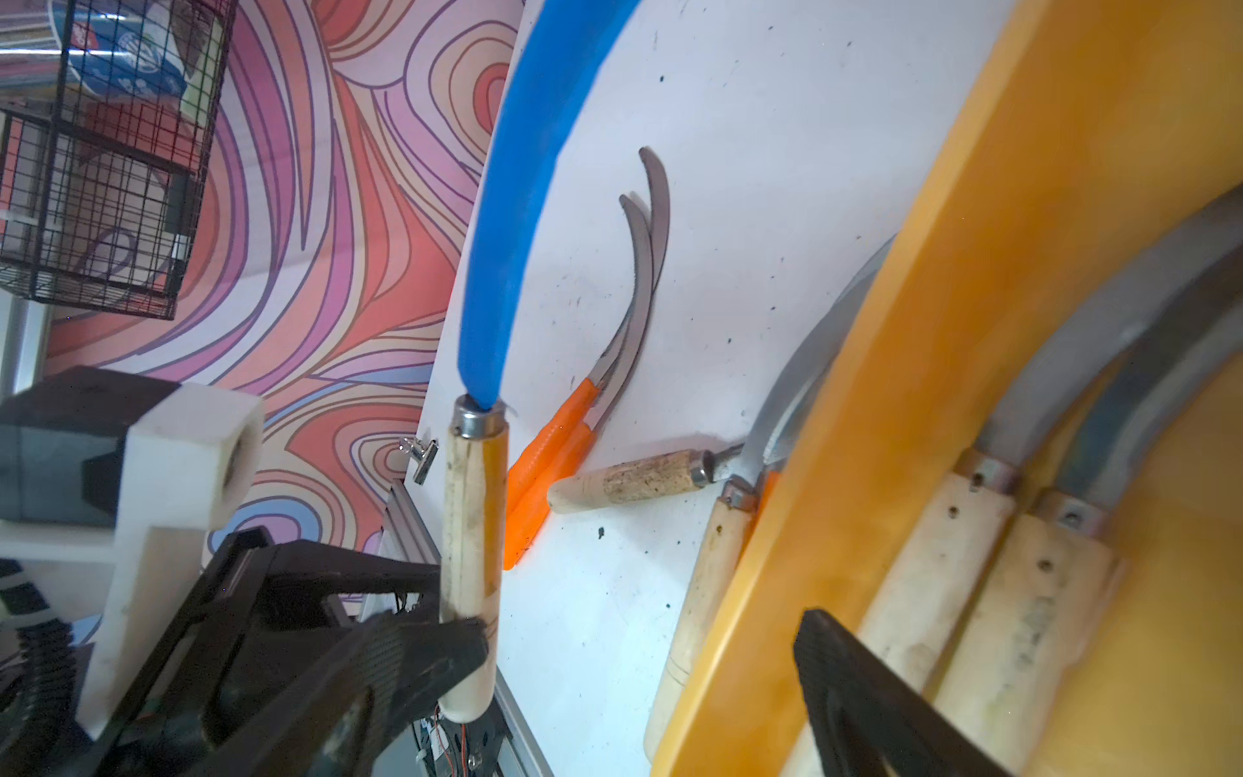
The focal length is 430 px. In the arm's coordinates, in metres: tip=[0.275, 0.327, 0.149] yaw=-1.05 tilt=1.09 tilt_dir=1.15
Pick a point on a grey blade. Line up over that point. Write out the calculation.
Grey blade: pixel (1102, 457)
Spot straight below the gripper: (782, 608)
Offset right in the image ≈ 0.083 m
Offset up in the image ≈ 0.041 m
Image right, in the arm's axes = (cos(yaw), sin(yaw)) = (cos(-1.05), sin(-1.05)) = (0.498, -0.867)
Image up, in the arm's axes = (-sin(yaw), cos(yaw)) = (0.867, 0.498)
Move = offset right * image right + offset up * image up = 0.083 * (0.498, -0.867) + 0.041 * (0.867, 0.498) = (0.077, -0.052) m
Target = tip + move = (0.275, 0.327) + (0.077, -0.052) = (0.352, 0.275) m
Distance to move = sqrt(0.077^2 + (-0.052)^2) = 0.093 m
Already lined up (within 0.02 m)? 0.093 >= 0.02, so no
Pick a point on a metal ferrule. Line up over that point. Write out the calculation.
Metal ferrule: pixel (986, 471)
Spot straight below the gripper: (782, 608)
Offset right in the image ≈ 0.057 m
Offset up in the image ≈ 0.040 m
Image right, in the arm's axes = (cos(yaw), sin(yaw)) = (cos(-1.05), sin(-1.05)) = (0.498, -0.867)
Image up, in the arm's axes = (-sin(yaw), cos(yaw)) = (0.867, 0.498)
Move = offset right * image right + offset up * image up = 0.057 * (0.498, -0.867) + 0.040 * (0.867, 0.498) = (0.063, -0.029) m
Target = tip + move = (0.275, 0.327) + (0.063, -0.029) = (0.338, 0.298) m
Distance to move = sqrt(0.063^2 + (-0.029)^2) = 0.069 m
Already lined up (within 0.02 m)? 0.069 >= 0.02, so no
